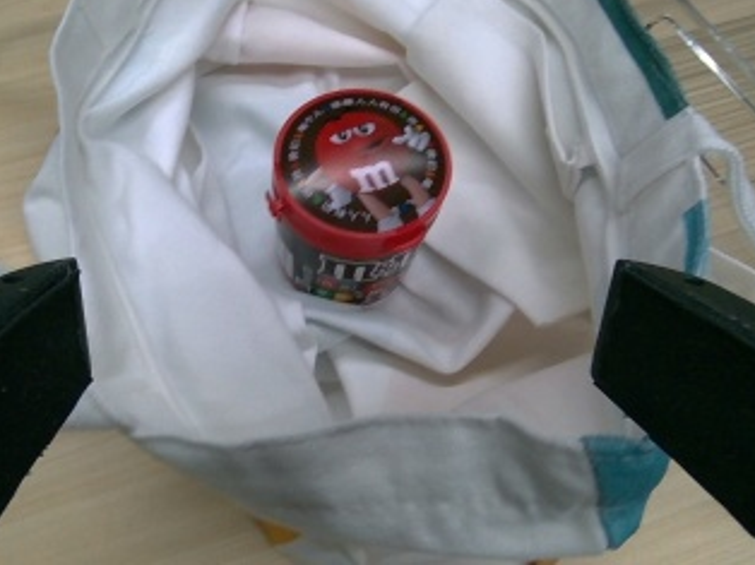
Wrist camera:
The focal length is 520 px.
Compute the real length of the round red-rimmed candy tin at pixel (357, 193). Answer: 0.081 metres
